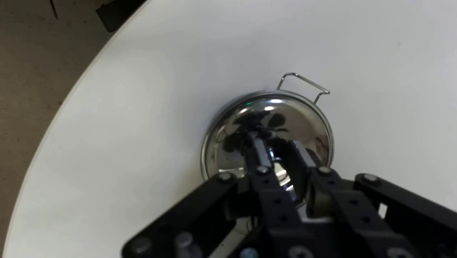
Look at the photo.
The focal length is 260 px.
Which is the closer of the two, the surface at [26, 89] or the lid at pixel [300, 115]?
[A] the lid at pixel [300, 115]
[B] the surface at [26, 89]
A
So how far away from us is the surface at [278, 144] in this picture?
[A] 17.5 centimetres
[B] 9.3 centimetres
A
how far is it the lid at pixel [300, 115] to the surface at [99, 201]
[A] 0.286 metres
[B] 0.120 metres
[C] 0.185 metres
C
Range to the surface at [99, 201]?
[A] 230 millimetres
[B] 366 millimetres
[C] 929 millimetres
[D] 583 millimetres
A
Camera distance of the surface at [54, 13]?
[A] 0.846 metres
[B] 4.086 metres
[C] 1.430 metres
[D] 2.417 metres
A
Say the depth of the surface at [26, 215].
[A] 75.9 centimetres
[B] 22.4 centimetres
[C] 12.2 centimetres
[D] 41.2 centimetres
B
